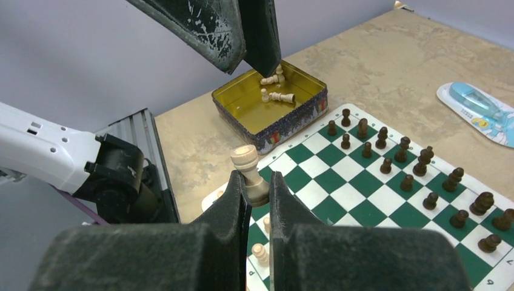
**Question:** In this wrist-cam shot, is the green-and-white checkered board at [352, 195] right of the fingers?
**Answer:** yes

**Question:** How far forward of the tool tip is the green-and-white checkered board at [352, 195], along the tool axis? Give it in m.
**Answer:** 0.106

